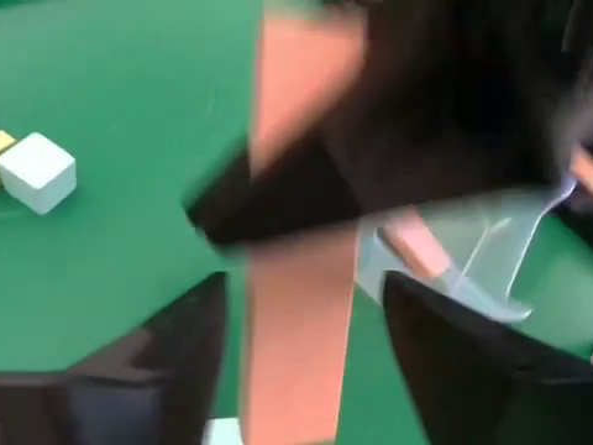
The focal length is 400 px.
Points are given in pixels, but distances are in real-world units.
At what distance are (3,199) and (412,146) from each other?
238 mm

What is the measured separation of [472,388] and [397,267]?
256mm

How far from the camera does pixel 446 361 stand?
77 mm

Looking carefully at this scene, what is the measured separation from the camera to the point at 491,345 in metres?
0.068

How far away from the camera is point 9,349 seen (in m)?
0.189

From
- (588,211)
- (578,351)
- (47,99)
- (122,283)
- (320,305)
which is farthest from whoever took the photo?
(588,211)

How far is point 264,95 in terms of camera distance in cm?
10.1

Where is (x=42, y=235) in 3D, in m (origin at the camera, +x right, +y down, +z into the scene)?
(-0.149, 0.008, 0.223)

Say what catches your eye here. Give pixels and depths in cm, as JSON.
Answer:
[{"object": "pinkish-tan bar block", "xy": [294, 334], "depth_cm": 11.7}, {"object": "pale mint cube", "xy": [36, 173], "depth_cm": 20.8}]

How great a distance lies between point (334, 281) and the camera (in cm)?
11.4

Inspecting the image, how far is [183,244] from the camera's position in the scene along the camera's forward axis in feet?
0.845

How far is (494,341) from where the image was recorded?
0.227 ft

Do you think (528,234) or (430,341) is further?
(528,234)

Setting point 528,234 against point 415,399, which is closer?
point 415,399

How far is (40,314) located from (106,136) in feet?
0.428

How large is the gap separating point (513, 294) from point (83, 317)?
1.131ft

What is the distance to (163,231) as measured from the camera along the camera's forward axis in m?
0.256

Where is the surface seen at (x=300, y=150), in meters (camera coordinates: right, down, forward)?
(0.001, -0.016, 0.088)
